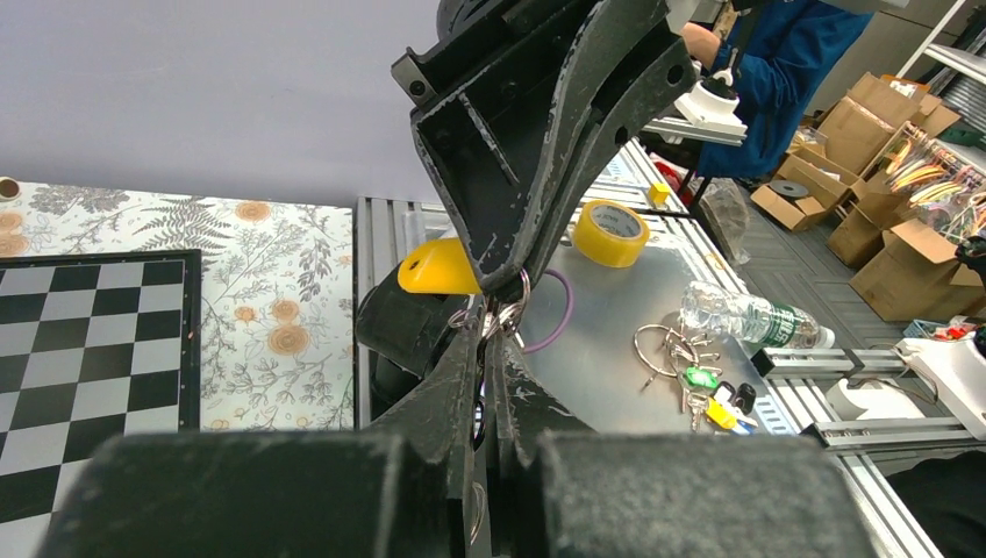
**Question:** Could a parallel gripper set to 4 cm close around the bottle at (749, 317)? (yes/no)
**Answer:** No.

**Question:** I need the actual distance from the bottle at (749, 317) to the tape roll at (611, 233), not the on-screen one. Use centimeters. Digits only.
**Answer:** 22.0

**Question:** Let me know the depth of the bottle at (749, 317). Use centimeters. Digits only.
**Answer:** 66.8

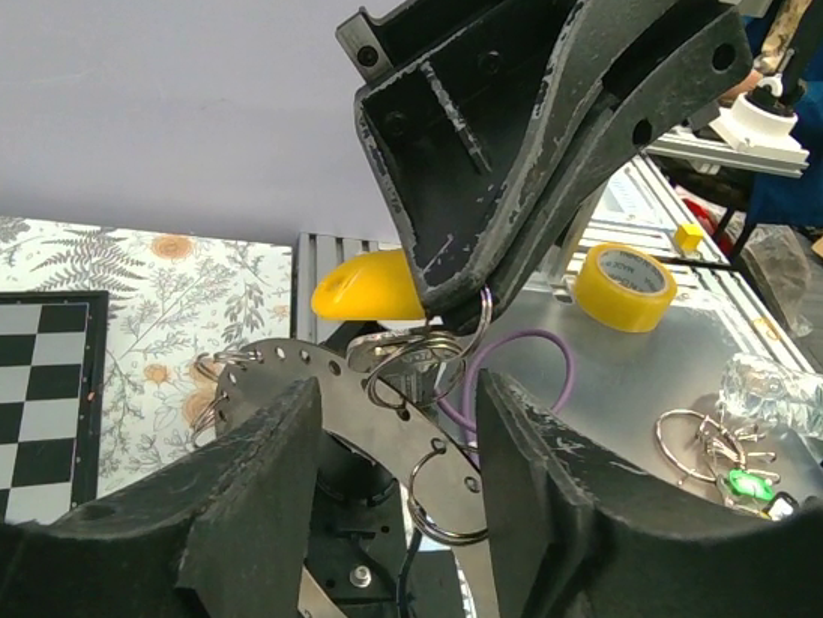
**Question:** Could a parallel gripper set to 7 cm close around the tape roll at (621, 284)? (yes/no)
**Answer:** No.

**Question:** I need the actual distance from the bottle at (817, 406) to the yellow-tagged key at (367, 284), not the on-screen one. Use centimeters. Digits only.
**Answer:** 63.8

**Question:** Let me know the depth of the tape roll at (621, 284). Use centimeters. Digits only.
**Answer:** 72.6

